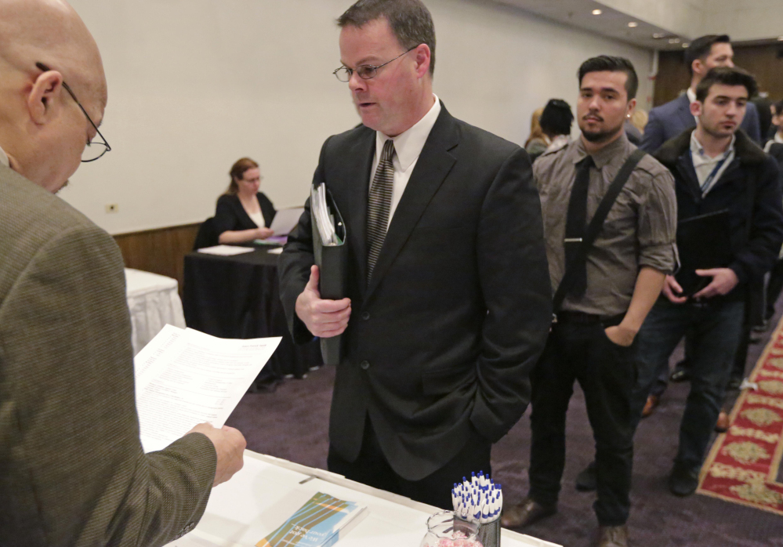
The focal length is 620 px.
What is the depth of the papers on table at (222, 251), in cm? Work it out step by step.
Edge pixels: (200, 248), (250, 252)
Actual span ≈ 32.4 cm
Span in pixels = √((250 - 200)² + (252 - 248)²) = 50 px
Depth = focal length · actual span / span in pixels = 620 · 32.4 / 50 = 401.8 cm
